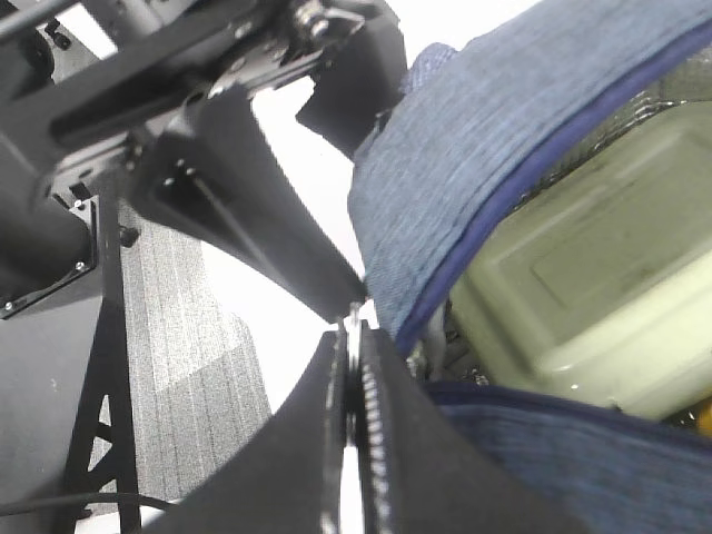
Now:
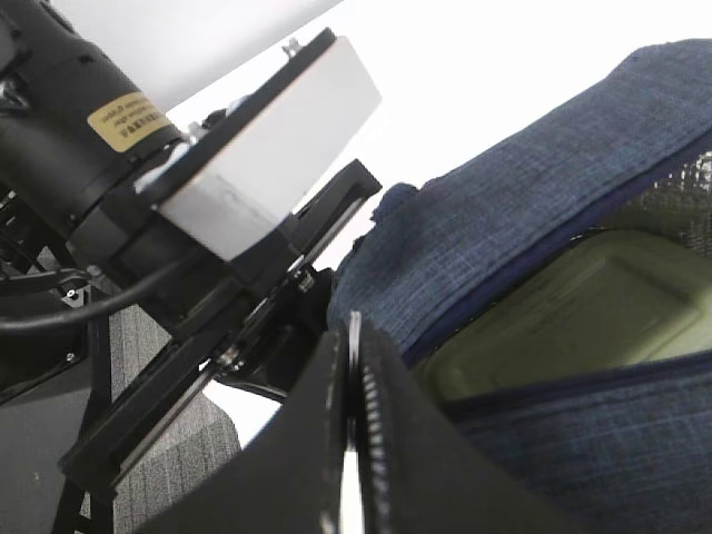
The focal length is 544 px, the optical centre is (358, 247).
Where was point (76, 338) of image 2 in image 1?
[85, 248]
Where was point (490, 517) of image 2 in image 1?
on the gripper
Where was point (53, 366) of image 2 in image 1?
[64, 275]
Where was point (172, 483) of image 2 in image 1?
[197, 405]
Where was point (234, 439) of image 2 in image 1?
[255, 363]
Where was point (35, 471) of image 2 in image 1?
[51, 378]
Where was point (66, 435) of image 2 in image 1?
[80, 343]
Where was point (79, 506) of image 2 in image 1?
[98, 411]
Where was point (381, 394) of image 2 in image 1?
on the gripper
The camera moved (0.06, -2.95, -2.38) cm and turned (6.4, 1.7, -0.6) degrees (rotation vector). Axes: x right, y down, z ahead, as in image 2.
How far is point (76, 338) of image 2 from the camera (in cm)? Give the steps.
Same point in image 1: (85, 248)
Lens distortion: small
With the camera's turn undone = (85, 248) rotated by (-6.4, -1.7, 0.6) degrees = (62, 307)
Shift in y = 307 - 338 = -31 px
Pixels from centre = 307 - 247 = 60 px
Depth = (focal length * move down - pixels from centre * move ahead) / shift = (544 * (-2.95) - 60 * (-2.38)) / (-31) = (-1604.8 - (-142.8)) / (-31) = -1462 / (-31) = 47.2 cm
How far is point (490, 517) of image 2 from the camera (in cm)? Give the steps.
Same point in image 1: it moves with the camera, so can't triangulate
Estimated depth: about 5.8 cm
